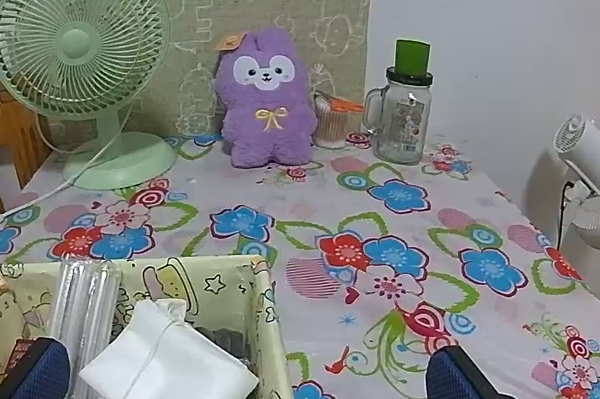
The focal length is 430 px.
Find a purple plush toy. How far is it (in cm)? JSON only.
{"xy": [264, 98], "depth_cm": 60.0}
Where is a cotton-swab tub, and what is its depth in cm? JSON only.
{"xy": [336, 126], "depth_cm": 66.9}
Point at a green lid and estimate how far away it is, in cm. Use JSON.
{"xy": [412, 57], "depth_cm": 56.3}
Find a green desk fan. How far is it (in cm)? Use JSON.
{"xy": [84, 53], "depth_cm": 43.8}
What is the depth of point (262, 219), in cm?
50.5
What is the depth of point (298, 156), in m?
0.62
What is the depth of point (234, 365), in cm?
22.8
